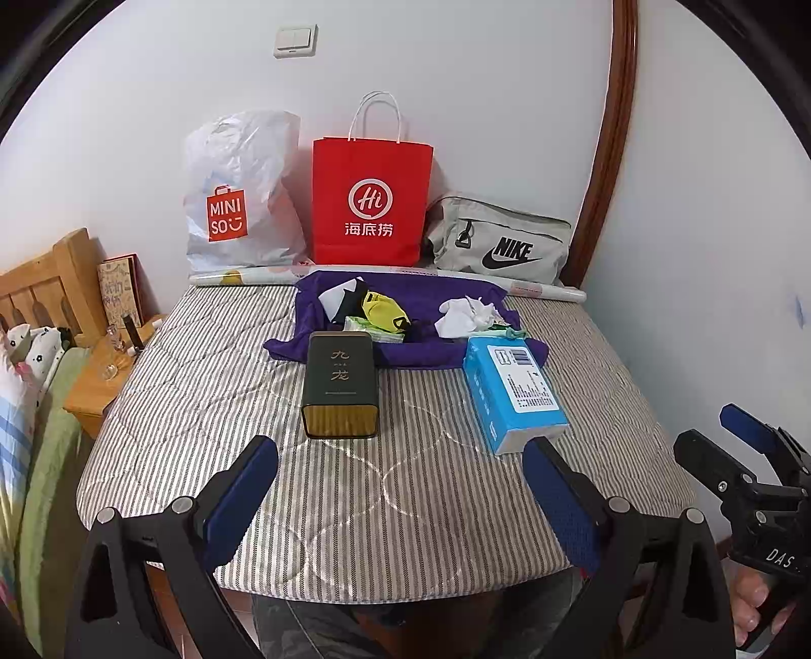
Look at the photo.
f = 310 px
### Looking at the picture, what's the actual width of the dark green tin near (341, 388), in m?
about 0.080 metres

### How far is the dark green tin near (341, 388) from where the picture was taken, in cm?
about 31.9 centimetres

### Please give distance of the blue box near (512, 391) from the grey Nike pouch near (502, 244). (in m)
about 0.392 metres

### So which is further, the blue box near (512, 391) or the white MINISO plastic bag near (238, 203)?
the white MINISO plastic bag

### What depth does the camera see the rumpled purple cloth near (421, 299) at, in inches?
about 22.7 inches

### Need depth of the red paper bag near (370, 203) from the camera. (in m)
about 0.557 metres

